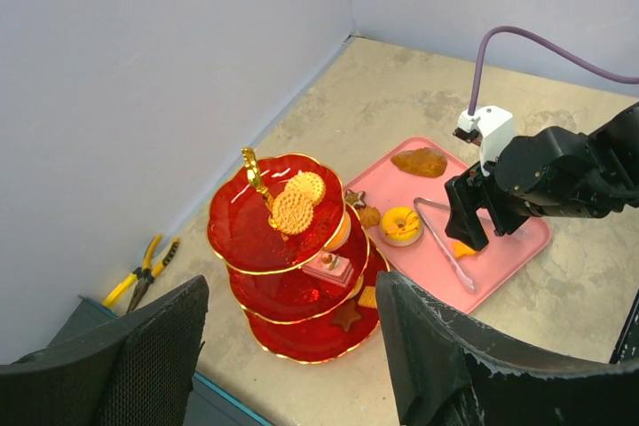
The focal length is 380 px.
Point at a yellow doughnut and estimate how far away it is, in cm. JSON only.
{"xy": [402, 230], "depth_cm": 61.4}
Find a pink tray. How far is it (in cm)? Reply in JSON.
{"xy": [391, 186], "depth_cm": 69.1}
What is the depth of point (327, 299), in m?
0.47
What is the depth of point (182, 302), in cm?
11.6
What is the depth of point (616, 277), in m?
0.52
